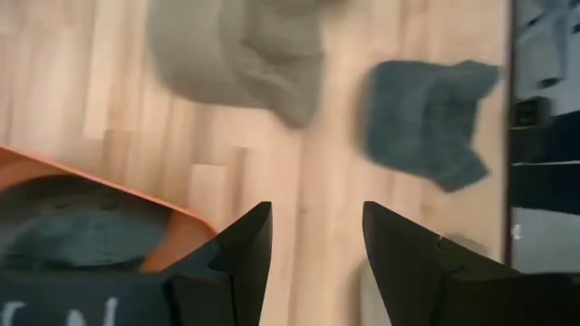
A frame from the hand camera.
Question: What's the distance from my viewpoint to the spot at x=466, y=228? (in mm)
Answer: 439 mm.

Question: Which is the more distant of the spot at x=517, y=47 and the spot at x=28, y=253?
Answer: The spot at x=517, y=47.

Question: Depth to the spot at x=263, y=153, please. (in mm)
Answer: 373 mm.

